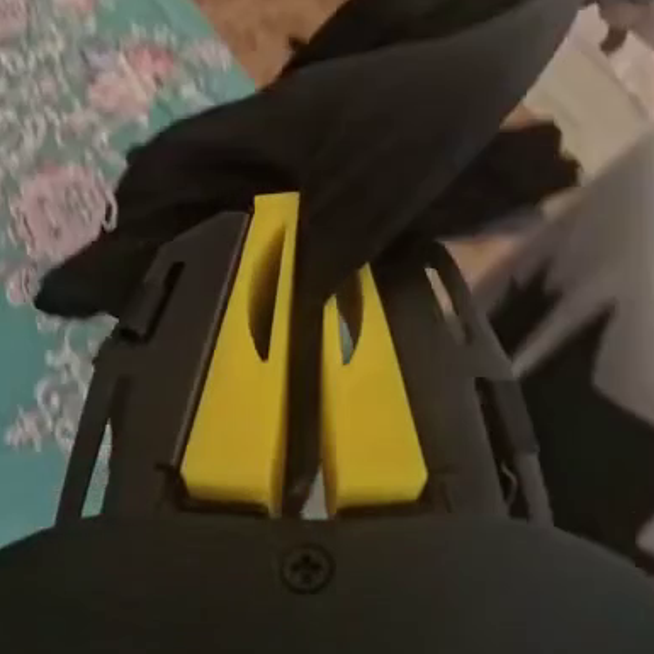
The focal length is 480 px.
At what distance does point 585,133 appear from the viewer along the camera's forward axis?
1544 millimetres

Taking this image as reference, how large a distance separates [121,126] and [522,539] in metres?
1.068

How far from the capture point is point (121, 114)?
917mm

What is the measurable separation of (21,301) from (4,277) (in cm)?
5.5

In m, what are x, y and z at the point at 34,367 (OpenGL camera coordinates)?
(-0.483, -0.091, -0.723)

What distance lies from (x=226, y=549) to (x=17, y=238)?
2.969 feet

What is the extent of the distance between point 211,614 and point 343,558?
17 millimetres

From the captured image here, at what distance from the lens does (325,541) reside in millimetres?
58

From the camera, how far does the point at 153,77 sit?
984 millimetres

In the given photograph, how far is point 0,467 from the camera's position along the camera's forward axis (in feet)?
2.172

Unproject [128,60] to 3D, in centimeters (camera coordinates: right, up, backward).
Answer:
(-49.3, 62.5, -97.2)

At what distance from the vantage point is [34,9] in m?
0.911

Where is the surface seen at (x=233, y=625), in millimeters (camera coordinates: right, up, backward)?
(-10, -35, -50)

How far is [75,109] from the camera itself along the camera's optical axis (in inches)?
34.53

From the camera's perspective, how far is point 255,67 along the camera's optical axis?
44.69 inches

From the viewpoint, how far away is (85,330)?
0.767 metres
